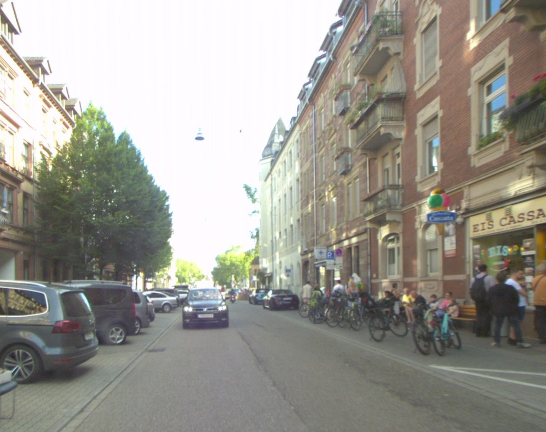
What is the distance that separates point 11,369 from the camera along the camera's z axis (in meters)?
5.58

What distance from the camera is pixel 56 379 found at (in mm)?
5667

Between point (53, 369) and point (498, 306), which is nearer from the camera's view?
point (53, 369)

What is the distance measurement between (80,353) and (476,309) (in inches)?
393

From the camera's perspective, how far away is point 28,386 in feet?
17.9

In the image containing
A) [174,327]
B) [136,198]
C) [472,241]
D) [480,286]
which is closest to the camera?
[480,286]

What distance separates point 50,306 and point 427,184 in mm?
13782

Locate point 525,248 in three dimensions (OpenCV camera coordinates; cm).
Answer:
(614, 94, 1134)

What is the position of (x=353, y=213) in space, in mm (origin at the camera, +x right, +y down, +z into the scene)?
(4064, 64, 23216)

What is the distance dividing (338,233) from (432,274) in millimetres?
10235

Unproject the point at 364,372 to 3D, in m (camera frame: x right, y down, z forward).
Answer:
(1.67, 2.96, 7.58)

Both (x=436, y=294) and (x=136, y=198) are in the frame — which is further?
(x=136, y=198)

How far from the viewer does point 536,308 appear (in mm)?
10008

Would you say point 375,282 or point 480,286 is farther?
point 375,282

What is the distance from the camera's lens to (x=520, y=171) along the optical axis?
11.8 metres

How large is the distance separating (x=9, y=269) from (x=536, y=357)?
26.2m

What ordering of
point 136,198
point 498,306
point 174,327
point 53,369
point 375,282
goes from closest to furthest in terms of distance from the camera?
point 53,369 < point 498,306 < point 174,327 < point 375,282 < point 136,198

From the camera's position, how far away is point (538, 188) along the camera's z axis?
1122 cm

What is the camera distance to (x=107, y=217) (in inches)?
983

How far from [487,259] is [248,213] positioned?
205 feet

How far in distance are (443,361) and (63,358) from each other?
7.31 meters

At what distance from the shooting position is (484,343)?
10944mm

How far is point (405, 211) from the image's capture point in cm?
1754
